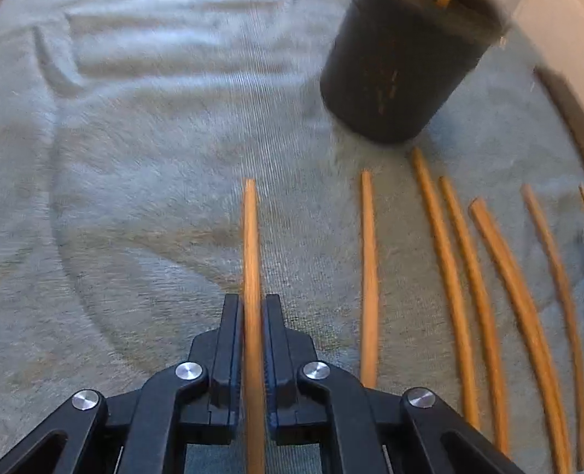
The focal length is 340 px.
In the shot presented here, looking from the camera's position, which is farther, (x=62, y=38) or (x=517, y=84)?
(x=517, y=84)

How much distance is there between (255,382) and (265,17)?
0.815 ft

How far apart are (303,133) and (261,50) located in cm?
7.7

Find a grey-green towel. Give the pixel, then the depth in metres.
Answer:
(146, 83), 0.175 metres

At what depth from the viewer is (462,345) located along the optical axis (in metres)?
0.153

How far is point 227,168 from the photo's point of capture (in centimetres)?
16.6

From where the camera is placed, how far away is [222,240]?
152 mm

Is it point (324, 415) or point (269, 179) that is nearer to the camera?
point (324, 415)

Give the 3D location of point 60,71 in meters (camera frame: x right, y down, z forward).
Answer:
(-0.154, -0.112, 0.167)

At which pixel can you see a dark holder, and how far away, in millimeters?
[403, 72], 143 millimeters

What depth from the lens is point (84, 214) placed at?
0.140 m

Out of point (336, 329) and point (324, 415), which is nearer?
point (324, 415)

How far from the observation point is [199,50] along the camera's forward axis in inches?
7.65

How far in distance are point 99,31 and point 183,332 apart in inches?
8.75

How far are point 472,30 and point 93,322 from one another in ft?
0.685

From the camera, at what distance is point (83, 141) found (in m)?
0.154

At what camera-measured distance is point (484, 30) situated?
0.110m

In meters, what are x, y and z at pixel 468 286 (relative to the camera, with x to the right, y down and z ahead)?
(0.101, 0.029, 0.172)

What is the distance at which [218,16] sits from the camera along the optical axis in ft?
0.698
